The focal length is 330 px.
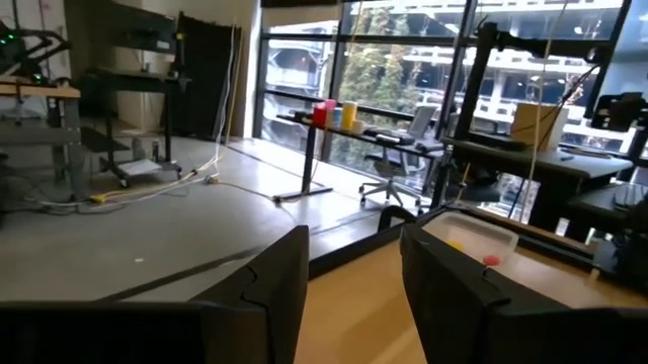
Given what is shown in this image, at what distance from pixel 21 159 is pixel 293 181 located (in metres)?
2.27

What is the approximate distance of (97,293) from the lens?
1.54 m

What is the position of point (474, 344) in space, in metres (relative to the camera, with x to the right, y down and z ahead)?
(0.028, 0.030, 0.061)

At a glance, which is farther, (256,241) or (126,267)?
(256,241)

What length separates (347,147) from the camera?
13.242ft

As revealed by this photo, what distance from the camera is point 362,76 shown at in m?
3.82

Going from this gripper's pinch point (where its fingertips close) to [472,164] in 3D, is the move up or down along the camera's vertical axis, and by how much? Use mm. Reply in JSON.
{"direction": "up", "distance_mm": 91}

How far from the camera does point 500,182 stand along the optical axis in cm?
250.7

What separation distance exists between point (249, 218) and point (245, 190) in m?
0.61

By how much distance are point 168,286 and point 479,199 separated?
2.15 m

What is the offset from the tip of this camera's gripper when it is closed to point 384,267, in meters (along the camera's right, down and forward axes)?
(0.083, 0.114, 0.423)

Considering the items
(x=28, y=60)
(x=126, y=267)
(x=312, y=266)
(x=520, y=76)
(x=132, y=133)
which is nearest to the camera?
(x=312, y=266)

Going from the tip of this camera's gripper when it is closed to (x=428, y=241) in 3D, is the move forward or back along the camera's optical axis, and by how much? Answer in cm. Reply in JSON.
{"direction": "back", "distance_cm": 1.8}

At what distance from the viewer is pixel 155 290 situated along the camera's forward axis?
162.1 cm

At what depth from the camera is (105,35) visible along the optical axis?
2491 millimetres

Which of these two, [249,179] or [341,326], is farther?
[249,179]

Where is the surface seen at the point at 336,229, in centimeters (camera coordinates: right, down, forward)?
(7.6, 34.4, 260.0)

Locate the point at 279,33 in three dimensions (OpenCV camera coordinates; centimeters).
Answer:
(-65.8, -212.5, 457.0)

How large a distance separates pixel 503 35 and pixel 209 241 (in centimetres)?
193.1

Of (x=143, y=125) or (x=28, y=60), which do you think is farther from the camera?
(x=143, y=125)

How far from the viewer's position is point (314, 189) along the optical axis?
10.909 feet

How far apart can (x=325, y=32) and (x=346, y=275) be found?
4.13 m

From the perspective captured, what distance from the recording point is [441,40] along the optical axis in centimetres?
321.8

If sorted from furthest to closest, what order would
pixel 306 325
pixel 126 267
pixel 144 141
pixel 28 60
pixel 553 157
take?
pixel 144 141, pixel 28 60, pixel 126 267, pixel 553 157, pixel 306 325

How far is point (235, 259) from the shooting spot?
2.00 m

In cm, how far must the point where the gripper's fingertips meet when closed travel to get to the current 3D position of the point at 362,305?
35.0

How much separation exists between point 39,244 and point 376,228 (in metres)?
2.20
